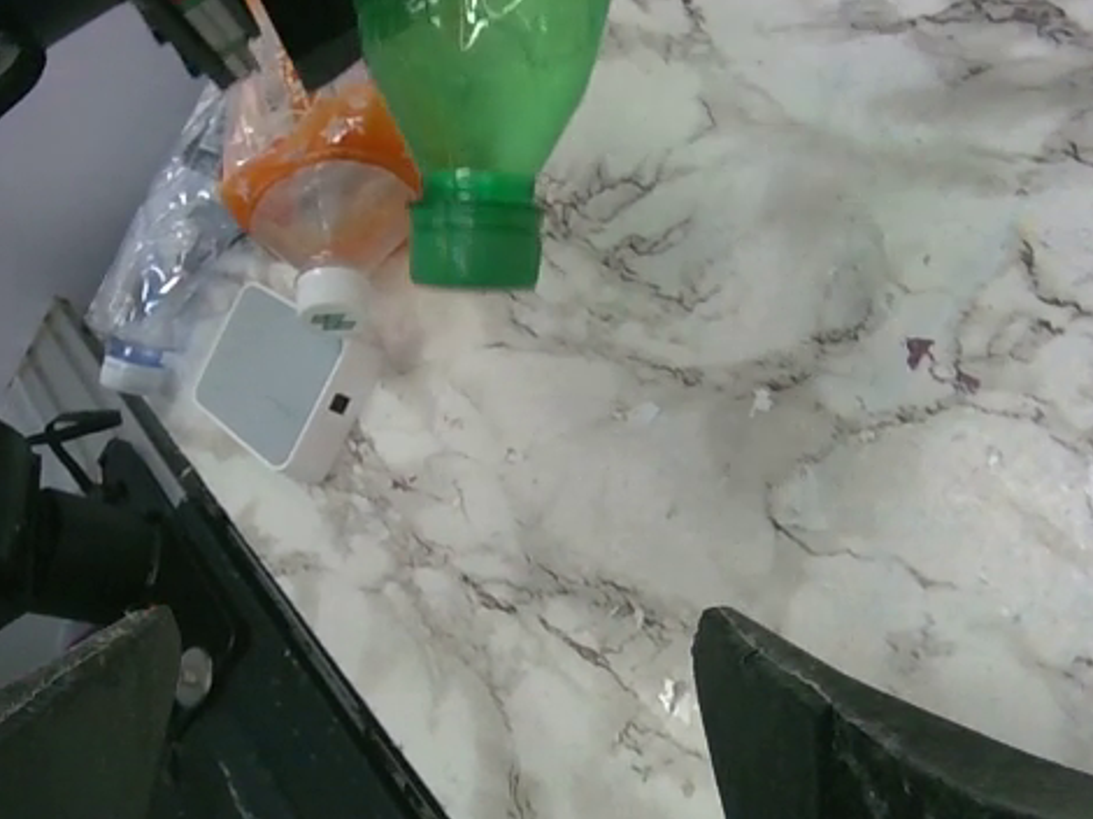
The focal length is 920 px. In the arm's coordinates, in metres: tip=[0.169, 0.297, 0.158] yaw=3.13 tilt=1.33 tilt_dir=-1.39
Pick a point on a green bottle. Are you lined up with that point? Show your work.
Green bottle: pixel (477, 40)
Spot straight below the gripper: (782, 735)
Error right in the image ≈ 0.022 m (measured parallel to the ground, though from here the point appears left of the landing spot)
Error up in the image ≈ 0.108 m
Image right, in the arm's axes = (cos(yaw), sin(yaw)) = (cos(3.13), sin(3.13)) = (-1.000, 0.012)
Image up, in the arm's axes = (-sin(yaw), cos(yaw)) = (-0.012, -1.000)
Move = error right * image right + error up * image up = 0.022 * (-1.000, 0.012) + 0.108 * (-0.012, -1.000) = (-0.023, -0.108) m
New position = tip + move = (0.169, 0.297) + (-0.023, -0.108) = (0.146, 0.189) m
Length of the move = sqrt((-0.023)^2 + (-0.108)^2) = 0.110 m
Lined up (within 0.02 m)? 0.110 >= 0.02, so no
